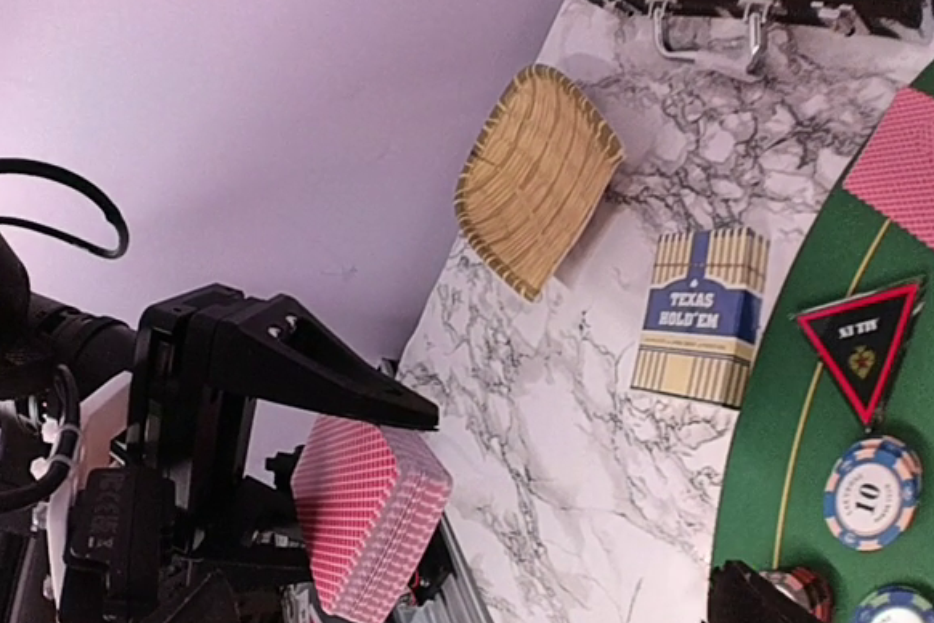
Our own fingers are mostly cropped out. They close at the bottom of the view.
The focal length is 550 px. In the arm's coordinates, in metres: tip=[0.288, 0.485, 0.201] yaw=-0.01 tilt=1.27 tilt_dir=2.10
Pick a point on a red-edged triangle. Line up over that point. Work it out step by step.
Red-edged triangle: pixel (859, 333)
Spot straight below the gripper: (851, 562)
Gap right in the picture ≈ 0.031 m
Gap up in the picture ≈ 0.090 m
Picture right, in the arm's axes = (cos(yaw), sin(yaw)) = (cos(-0.01), sin(-0.01)) = (1.000, -0.010)
Picture up, in the arm's axes = (-sin(yaw), cos(yaw)) = (0.010, 1.000)
Move = gap right × picture right + gap up × picture up = 0.031 × (1.000, -0.010) + 0.090 × (0.010, 1.000) = (0.032, 0.090) m
New position = tip + move = (0.288, 0.485) + (0.032, 0.090) = (0.320, 0.575) m
Distance to move = √(0.032² + 0.090²) = 0.096 m
Lined up before moving (within 0.02 m)? 0.096 ≥ 0.02, so no
